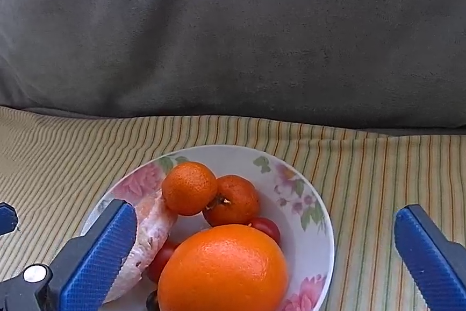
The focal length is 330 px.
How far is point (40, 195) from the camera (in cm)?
28.2
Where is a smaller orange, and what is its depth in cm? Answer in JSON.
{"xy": [190, 187], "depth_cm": 19.3}
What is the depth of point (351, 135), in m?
0.274
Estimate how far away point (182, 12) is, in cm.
25.7
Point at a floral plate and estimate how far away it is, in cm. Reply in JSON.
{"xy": [292, 202], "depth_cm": 22.1}
